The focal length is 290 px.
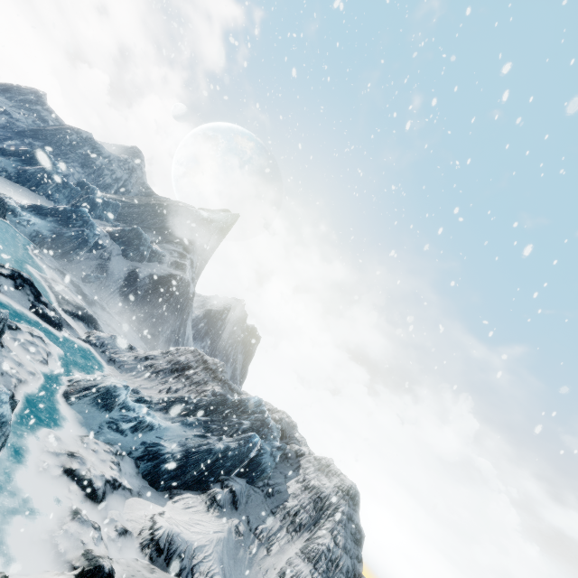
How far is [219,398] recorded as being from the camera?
16.7 metres

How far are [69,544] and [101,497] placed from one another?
193 centimetres

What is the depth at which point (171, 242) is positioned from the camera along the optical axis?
55156mm

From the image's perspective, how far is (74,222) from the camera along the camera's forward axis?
1345 inches

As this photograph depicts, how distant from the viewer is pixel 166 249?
2029 inches

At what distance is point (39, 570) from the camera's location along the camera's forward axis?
216 inches

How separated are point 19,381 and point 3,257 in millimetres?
14422

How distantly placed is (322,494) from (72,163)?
93971 millimetres

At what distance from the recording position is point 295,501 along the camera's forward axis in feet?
42.7

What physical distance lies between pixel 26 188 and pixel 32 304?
3441cm

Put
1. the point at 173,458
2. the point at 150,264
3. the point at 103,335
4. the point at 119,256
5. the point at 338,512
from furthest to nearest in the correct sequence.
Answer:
the point at 150,264
the point at 119,256
the point at 103,335
the point at 338,512
the point at 173,458

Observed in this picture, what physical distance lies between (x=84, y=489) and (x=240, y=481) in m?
6.86

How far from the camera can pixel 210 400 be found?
16438mm

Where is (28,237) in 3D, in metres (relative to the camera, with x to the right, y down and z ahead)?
(-25.84, -5.06, 28.66)

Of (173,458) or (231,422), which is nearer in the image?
(173,458)

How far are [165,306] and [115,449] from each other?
34342 millimetres

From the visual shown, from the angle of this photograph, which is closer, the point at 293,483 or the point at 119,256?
the point at 293,483

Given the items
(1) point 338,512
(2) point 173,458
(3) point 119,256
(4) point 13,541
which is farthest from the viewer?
(3) point 119,256

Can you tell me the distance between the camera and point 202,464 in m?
12.2

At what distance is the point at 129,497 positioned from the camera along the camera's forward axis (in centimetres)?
926

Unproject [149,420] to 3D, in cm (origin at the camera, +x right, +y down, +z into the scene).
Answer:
(-595, 561, 1233)

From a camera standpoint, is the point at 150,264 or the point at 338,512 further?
the point at 150,264

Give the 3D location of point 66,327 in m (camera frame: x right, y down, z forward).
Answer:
(-13.11, 2.26, 17.02)
